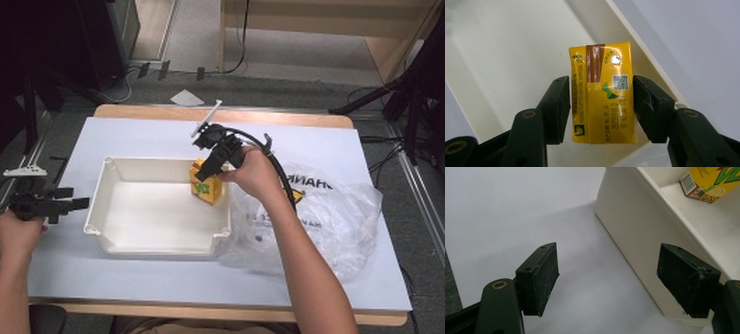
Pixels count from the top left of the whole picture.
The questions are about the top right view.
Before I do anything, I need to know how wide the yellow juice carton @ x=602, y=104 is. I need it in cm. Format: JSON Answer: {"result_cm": 3.9}
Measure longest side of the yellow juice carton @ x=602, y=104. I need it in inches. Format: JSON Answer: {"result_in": 2.6}
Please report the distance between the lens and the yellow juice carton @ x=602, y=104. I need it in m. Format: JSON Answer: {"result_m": 0.094}
